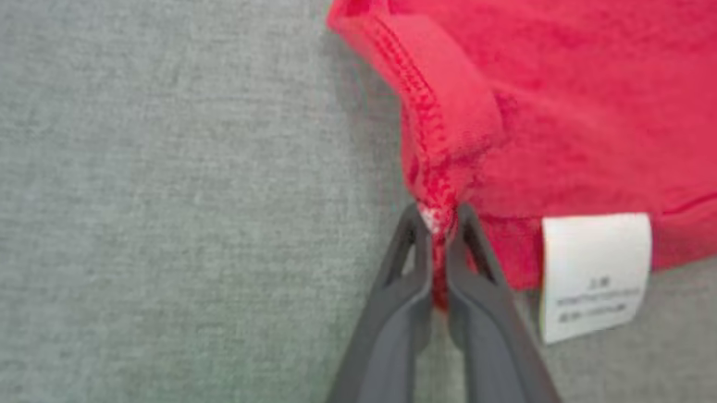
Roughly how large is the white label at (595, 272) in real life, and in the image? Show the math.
Physical size ≈ 2.8 cm
Edge pixels: (595, 215), (595, 331)
Size in the image = 331 - 215 = 116 px
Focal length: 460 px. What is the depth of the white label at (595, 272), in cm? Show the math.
Depth = focal length × physical size / size in the image = 460 × 2.8 / 116 = 11.1 cm
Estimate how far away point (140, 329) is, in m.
0.094
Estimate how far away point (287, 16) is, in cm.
13.3
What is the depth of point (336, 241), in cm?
10.7
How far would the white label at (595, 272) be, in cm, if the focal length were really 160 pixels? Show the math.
Depth = focal length × physical size / size in the image = 160 × 2.8 / 116 = 3.9 cm
